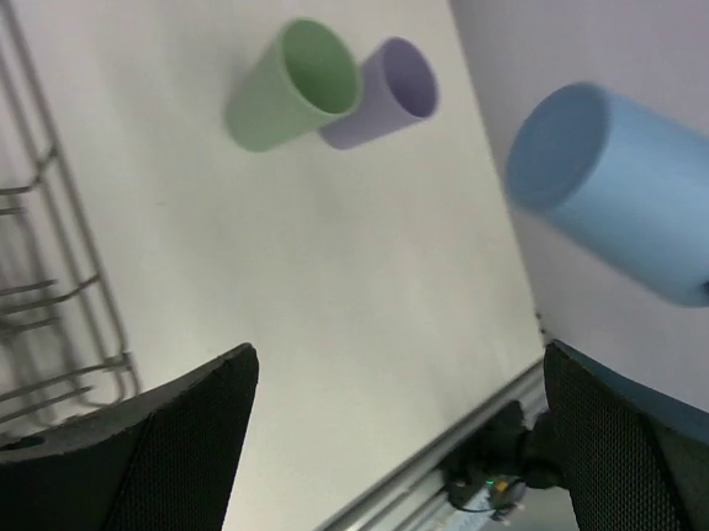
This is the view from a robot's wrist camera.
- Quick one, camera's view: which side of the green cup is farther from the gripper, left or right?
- left
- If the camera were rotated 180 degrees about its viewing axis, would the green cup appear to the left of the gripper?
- no
